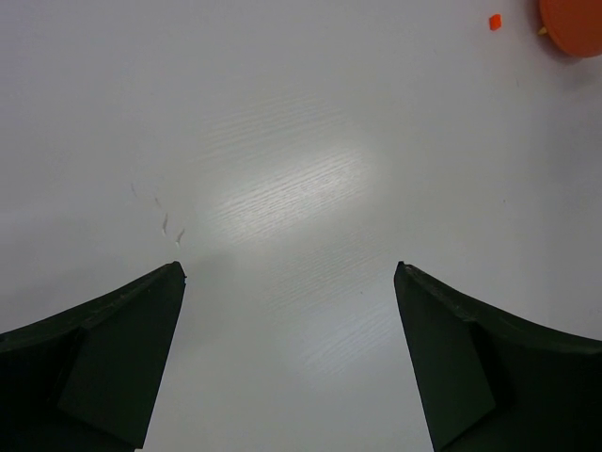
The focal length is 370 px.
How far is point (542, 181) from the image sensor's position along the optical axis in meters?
0.494

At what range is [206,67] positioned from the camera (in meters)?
0.345

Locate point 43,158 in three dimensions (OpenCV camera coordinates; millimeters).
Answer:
(-214, -56, 299)

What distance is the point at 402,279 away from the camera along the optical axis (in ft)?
0.465

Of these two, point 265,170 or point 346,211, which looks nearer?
point 265,170

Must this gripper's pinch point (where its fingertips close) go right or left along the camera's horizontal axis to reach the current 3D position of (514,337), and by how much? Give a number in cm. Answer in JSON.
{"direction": "right", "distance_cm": 4.8}

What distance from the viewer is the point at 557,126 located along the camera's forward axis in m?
0.506

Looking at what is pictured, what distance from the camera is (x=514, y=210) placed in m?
0.476

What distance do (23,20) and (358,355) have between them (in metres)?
0.430

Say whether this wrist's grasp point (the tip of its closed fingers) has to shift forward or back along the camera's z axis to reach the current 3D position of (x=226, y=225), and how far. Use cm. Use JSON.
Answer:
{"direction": "forward", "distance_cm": 20.1}

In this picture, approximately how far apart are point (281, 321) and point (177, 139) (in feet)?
0.656

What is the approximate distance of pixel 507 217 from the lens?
47.2 centimetres

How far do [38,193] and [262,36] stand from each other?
9.75 inches

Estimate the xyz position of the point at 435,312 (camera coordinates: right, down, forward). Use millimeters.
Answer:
(37, 24, 104)

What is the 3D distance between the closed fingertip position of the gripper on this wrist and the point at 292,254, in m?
0.223

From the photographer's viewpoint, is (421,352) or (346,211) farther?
(346,211)

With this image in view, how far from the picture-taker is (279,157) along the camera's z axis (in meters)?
0.369

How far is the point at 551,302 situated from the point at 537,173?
0.177 meters

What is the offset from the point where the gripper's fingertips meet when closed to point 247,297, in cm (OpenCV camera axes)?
(-4.8, 5.0, 20.7)

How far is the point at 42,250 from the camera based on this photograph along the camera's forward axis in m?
0.299

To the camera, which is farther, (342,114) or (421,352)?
(342,114)

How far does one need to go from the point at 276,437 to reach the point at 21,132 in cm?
35.6

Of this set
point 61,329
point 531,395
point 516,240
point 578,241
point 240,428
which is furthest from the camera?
point 578,241

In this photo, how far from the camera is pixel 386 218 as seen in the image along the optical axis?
0.410 meters

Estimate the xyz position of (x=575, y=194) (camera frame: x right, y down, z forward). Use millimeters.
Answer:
(384, -45, 517)

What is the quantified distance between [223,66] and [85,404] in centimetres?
33.0

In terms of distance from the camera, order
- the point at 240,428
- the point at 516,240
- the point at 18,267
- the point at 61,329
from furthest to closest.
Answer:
the point at 516,240 > the point at 240,428 > the point at 18,267 > the point at 61,329
